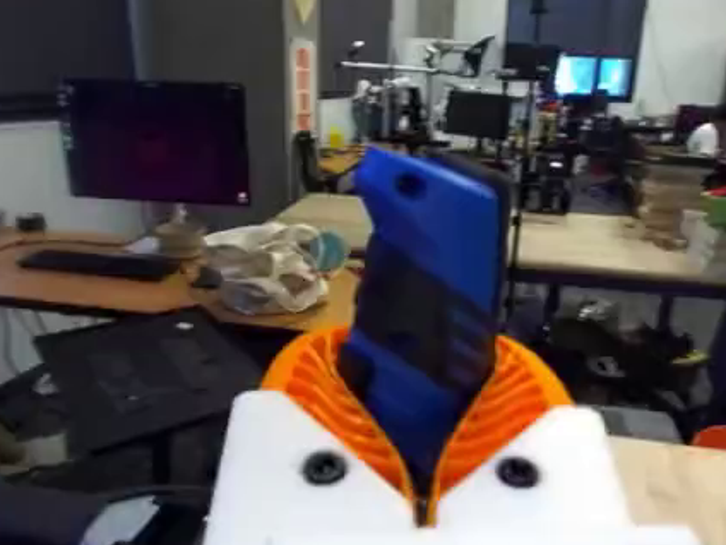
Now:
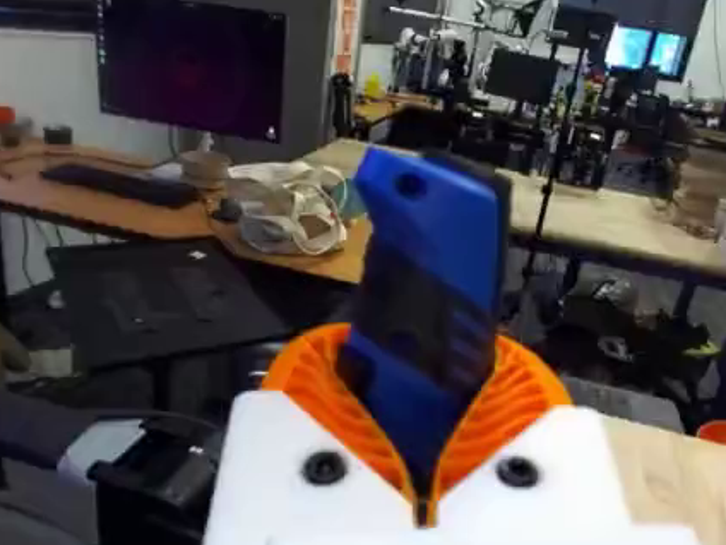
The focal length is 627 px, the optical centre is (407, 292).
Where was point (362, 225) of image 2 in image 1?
[344, 274]
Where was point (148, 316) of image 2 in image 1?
[141, 392]
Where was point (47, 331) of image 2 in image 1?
[36, 419]
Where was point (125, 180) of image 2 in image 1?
[103, 260]
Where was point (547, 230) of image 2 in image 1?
[522, 259]
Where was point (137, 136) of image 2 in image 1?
[110, 215]
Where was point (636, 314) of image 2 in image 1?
[620, 331]
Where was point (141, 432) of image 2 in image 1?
[154, 509]
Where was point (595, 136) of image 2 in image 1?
[555, 164]
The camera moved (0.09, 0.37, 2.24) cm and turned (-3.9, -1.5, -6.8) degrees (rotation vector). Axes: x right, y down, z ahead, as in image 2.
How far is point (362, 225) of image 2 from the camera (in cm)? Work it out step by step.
In image 1: (344, 274)
Lens distortion: small
With the camera's turn undone = (344, 274) rotated by (3.9, 1.5, 6.8) degrees = (365, 225)
Shift in x = 365 - 362 = 3 px, too small to triangulate
Depth by eye ≈ 161.2 cm
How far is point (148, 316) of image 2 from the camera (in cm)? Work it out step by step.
In image 1: (141, 392)
Lens distortion: small
With the camera's turn undone = (141, 392) rotated by (3.9, 1.5, 6.8) degrees = (155, 317)
Shift in x = 155 - 148 = 7 px, too small to triangulate
Depth by eye ≈ 84.9 cm
